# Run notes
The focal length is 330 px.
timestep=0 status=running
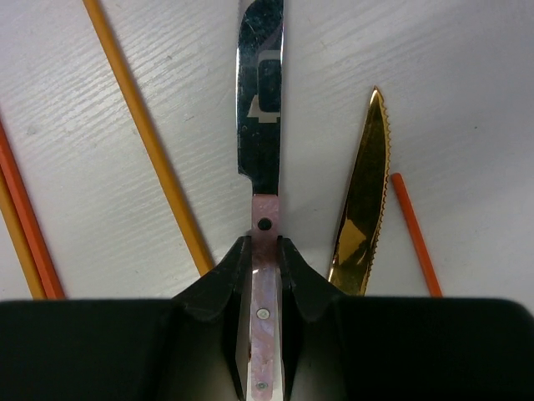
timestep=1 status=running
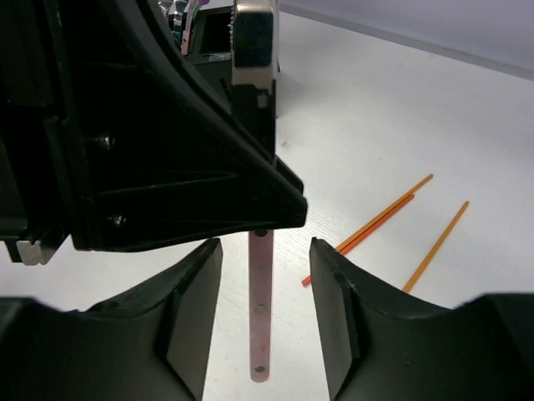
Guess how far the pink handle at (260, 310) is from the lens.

15.5 centimeters

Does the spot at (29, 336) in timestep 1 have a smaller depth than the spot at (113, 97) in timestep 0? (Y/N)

Y

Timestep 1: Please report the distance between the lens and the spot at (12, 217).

9.9 centimeters

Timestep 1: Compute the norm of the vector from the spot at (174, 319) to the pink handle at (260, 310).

8.5 centimeters

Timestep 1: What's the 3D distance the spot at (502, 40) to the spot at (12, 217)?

61.8 centimeters

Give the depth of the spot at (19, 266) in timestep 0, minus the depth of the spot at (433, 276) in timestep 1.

-22.9 centimeters

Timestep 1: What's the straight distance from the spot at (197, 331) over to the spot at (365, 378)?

5.2 centimeters

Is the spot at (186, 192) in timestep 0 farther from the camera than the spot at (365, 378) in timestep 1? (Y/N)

Y

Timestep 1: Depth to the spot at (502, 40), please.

47.8 centimeters

